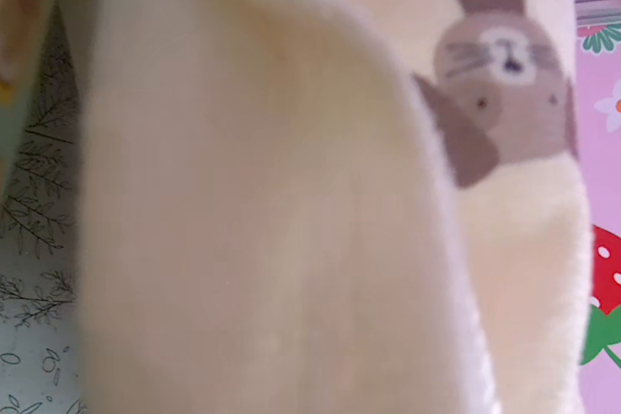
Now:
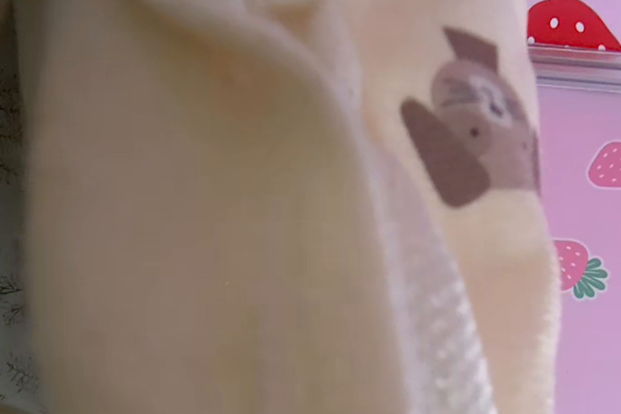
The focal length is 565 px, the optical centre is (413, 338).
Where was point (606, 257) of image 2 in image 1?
out of view
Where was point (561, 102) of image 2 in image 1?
out of view
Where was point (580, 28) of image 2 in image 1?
out of view
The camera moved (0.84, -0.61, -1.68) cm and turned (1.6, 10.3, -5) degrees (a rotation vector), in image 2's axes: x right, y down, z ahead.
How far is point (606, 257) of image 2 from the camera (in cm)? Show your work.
Same point in image 1: out of view, so can't triangulate
Depth by eye ≈ 71.3 cm
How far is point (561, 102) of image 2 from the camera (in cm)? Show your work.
Same point in image 1: out of view, so can't triangulate
Depth by eye ≈ 75.4 cm
